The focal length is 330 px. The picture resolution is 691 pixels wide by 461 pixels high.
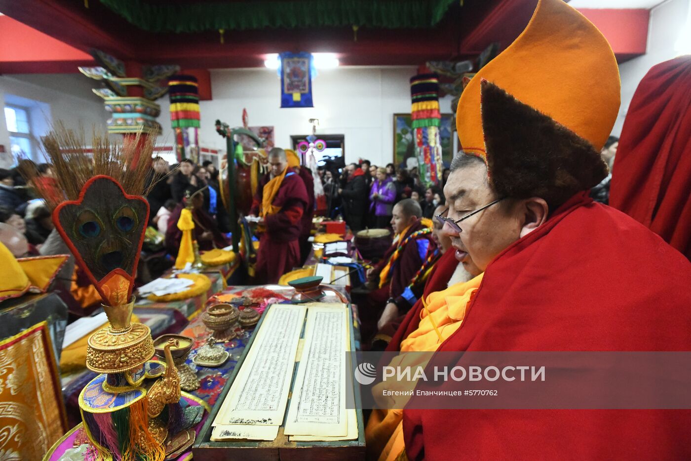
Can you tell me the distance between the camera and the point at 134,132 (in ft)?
2.64

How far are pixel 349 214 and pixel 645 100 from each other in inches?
236

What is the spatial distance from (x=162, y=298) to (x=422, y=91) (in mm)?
5743

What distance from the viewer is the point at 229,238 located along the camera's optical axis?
455 cm

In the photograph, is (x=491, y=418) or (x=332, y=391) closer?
(x=491, y=418)

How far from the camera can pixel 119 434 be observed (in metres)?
0.70

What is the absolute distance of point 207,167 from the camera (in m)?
6.29

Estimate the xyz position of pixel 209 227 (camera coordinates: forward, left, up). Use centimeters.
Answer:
(357, 147, 4)

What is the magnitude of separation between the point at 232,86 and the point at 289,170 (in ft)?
21.6

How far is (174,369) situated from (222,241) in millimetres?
3226

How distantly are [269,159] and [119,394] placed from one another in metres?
3.12

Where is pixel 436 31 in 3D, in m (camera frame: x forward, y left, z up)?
(5.35, -1.47, 3.21)

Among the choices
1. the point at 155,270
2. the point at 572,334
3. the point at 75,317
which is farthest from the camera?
the point at 155,270

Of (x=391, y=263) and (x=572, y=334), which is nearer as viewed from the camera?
(x=572, y=334)

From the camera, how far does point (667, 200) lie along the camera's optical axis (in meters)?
1.10

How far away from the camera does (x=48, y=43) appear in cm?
588

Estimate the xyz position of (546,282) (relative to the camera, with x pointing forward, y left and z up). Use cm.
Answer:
(65, -40, -10)

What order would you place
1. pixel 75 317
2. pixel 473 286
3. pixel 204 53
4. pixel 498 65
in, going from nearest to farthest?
pixel 498 65 < pixel 473 286 < pixel 75 317 < pixel 204 53

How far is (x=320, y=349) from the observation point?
3.52 feet

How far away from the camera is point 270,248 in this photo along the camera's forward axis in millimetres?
3727

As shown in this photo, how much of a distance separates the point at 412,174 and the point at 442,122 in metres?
2.95

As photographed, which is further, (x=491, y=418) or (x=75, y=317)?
(x=75, y=317)

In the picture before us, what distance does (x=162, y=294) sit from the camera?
6.86ft
